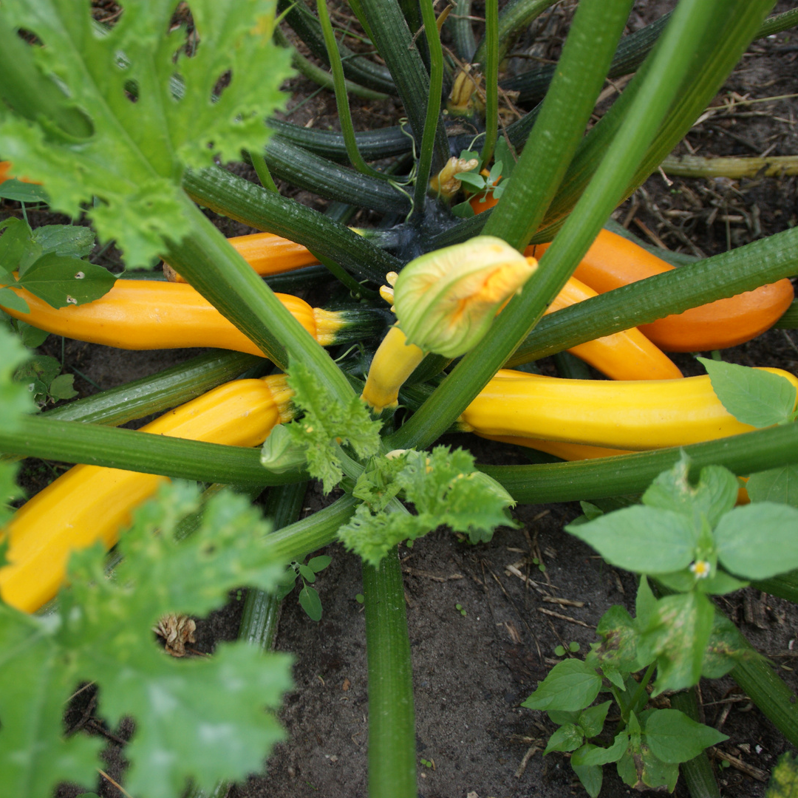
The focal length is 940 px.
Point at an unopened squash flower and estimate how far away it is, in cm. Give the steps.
Position in the image: (442, 309)
Opposite edges: (361, 396), (506, 242)
Size in the image = sqrt((506 - 361)**2 + (396 - 242)**2) = 212 px
Physical size ~ 8.2 cm
Depth = focal length * physical size / size in the image = 940 * 8.2 / 212 = 36.4 cm
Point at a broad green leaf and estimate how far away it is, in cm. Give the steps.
Position in the image: (430, 496)
Opposite edges: (338, 532), (502, 488)
Size in the image = sqrt((502 - 338)**2 + (532 - 488)**2) = 170 px
Physical size ~ 7.0 cm
Depth = focal length * physical size / size in the image = 940 * 7.0 / 170 = 38.7 cm
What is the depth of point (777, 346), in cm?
61.6
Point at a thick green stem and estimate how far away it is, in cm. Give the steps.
Position in the image: (157, 389)
Opposite edges: (43, 417), (259, 357)
Size in the image = sqrt((259 - 43)**2 + (417 - 357)**2) = 224 px
Physical size ~ 12.8 cm
Depth = focal length * physical size / size in the image = 940 * 12.8 / 224 = 53.7 cm
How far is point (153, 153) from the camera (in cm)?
35.1
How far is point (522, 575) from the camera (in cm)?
55.9
